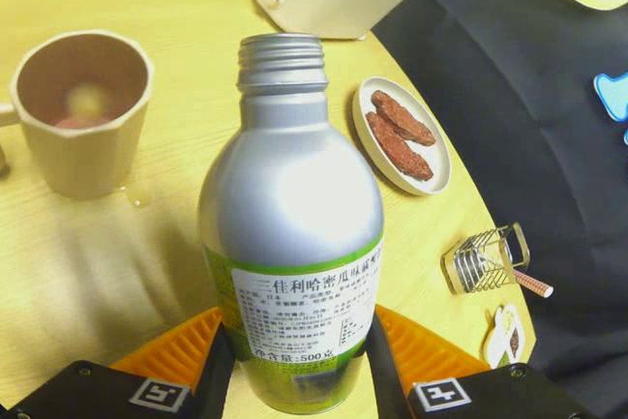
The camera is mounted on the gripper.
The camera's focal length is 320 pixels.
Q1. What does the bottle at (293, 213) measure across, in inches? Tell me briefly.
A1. The width of the bottle at (293, 213) is 2.2 in.

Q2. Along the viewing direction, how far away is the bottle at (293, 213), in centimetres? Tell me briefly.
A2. From the viewpoint of this photo, the bottle at (293, 213) is 8.0 cm away.

